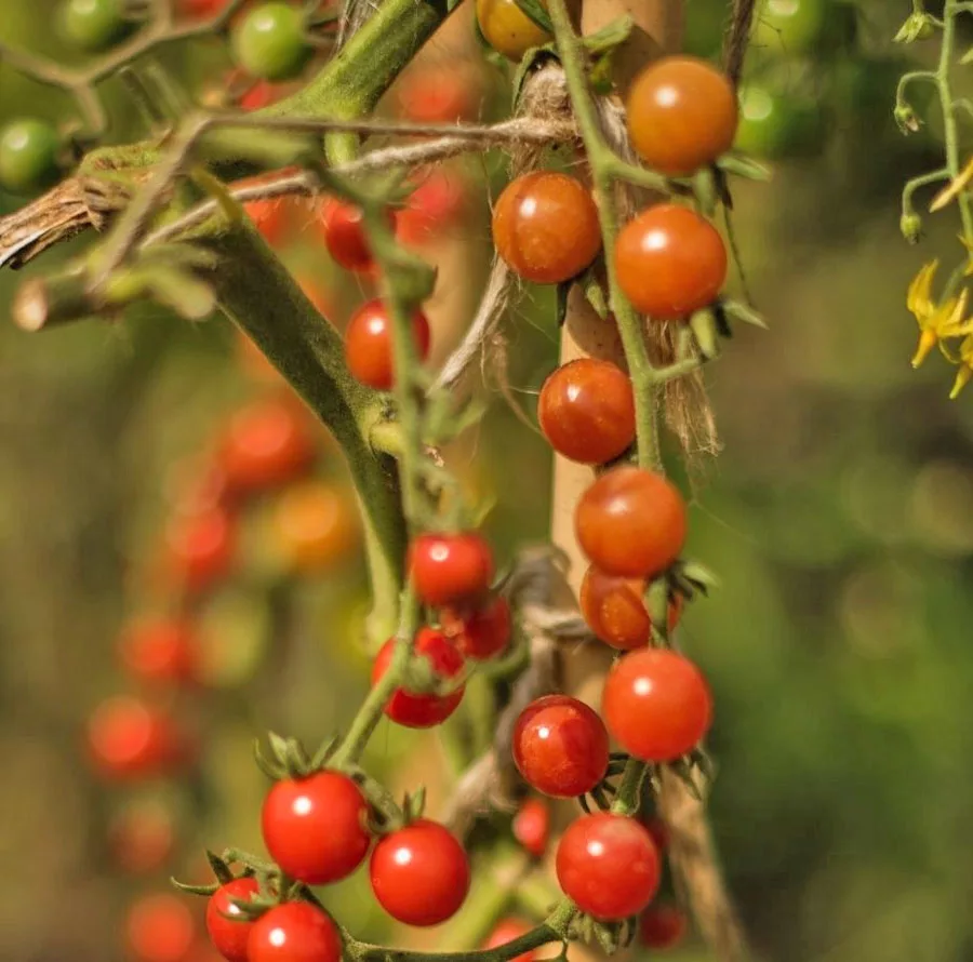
Depth estimate for the red cherry tomato at [681, 115], please. I need it in inches. Use a full sentence.
The range from the camera to the red cherry tomato at [681, 115] is 14.0 inches.
would the red cherry tomato at [681, 115] be more than 1.3 inches across
True or false?
false
Do you know how wide the thick green stem at [324, 395] is, in inches? Use a full sentence.
The real width of the thick green stem at [324, 395] is roughly 0.4 inches.
